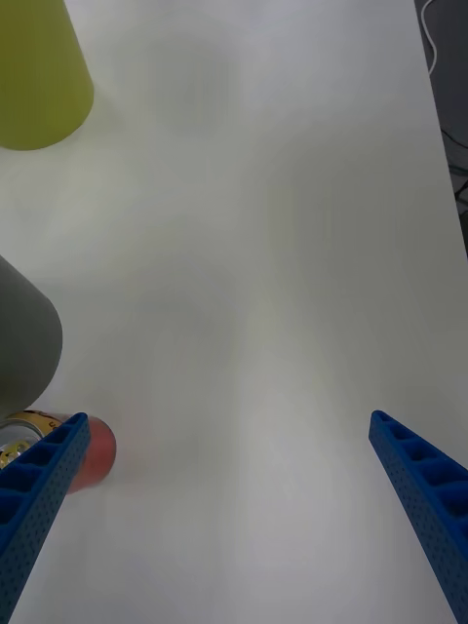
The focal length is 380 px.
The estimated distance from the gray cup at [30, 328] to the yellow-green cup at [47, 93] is 277mm.
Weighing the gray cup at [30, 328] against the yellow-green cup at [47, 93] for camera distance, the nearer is the gray cup.
